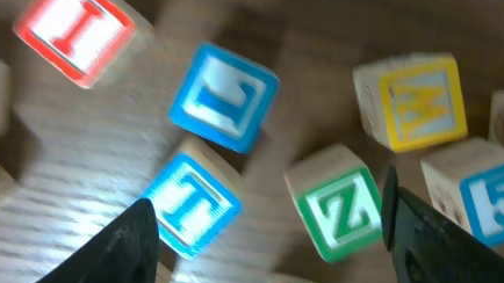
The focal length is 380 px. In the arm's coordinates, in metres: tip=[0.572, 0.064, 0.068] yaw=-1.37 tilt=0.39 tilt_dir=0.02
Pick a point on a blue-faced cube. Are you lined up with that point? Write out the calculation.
Blue-faced cube: at (225, 96)
Going straight down, the gripper lands at: (249, 159)
Gap right in the picture ≈ -0.010 m
Gap up in the picture ≈ 0.031 m
Picture right, in the arm's axes = (cos(yaw), sin(yaw)) = (cos(-1.37), sin(-1.37)) = (0.199, -0.980)
Picture up, in the arm's axes = (-sin(yaw), cos(yaw)) = (0.980, 0.199)
Move = gap right × picture right + gap up × picture up = -0.010 × (0.199, -0.980) + 0.031 × (0.980, 0.199) = (0.028, 0.016) m
Goal = tip + move = (0.572, 0.064) + (0.028, 0.016) = (0.600, 0.080) m
Length of the move = √(0.028² + 0.016²) = 0.032 m
Lined up (within 0.02 m)? 0.032 ≥ 0.02, so no
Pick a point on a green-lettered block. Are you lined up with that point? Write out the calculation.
Green-lettered block: at (331, 183)
Going straight down, the gripper lands at: (249, 159)
Gap right in the picture ≈ 0.029 m
Gap up in the picture ≈ -0.002 m
Picture right, in the arm's axes = (cos(yaw), sin(yaw)) = (cos(-1.37), sin(-1.37)) = (0.199, -0.980)
Picture up, in the arm's axes = (-sin(yaw), cos(yaw)) = (0.980, 0.199)
Move = gap right × picture right + gap up × picture up = 0.029 × (0.199, -0.980) + (-0.002) × (0.980, 0.199) = (0.004, -0.029) m
Goal = tip + move = (0.572, 0.064) + (0.004, -0.029) = (0.576, 0.035) m
Length of the move = √(0.004² + (-0.029)²) = 0.029 m
Lined up (within 0.02 m)? 0.029 ≥ 0.02, so no
